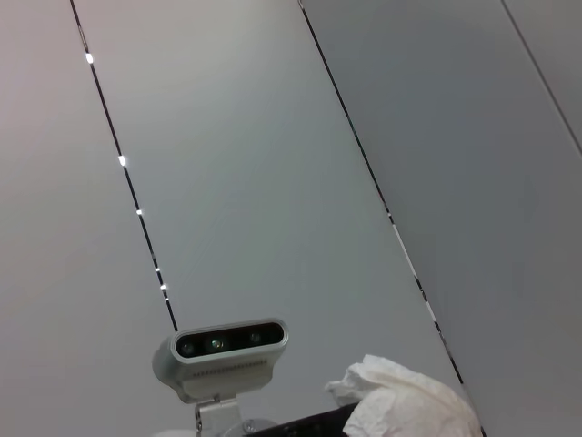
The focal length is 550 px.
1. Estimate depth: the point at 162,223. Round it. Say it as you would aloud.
Eighty-nine centimetres
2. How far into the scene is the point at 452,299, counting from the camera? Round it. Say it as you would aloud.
Eighty-eight centimetres
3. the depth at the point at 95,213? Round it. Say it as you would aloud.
Eighty-eight centimetres
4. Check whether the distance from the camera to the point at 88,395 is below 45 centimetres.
No
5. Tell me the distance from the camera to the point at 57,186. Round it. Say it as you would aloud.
Eighty-seven centimetres
